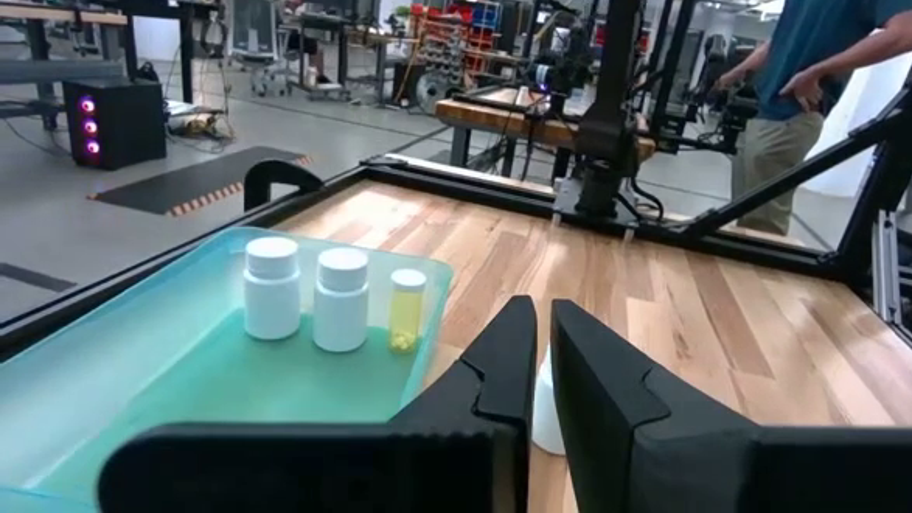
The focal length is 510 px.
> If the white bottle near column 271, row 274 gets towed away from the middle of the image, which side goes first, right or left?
left
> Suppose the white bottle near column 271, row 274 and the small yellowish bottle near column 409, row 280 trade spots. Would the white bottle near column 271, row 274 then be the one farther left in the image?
no
